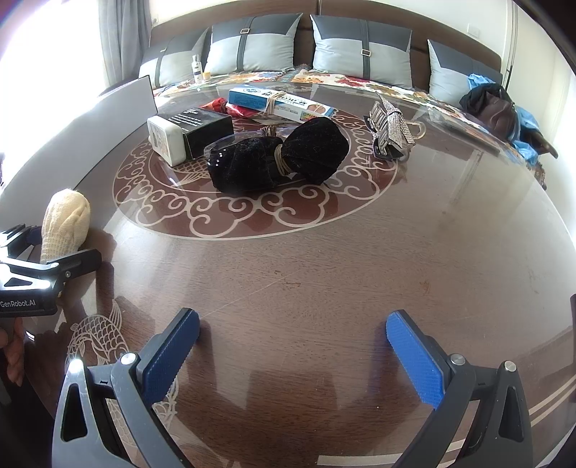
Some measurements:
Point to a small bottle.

column 197, row 68

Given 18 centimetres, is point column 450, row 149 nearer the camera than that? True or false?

False

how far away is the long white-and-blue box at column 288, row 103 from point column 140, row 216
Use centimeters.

Best guess: 21.6 centimetres.

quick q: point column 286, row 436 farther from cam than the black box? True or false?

False

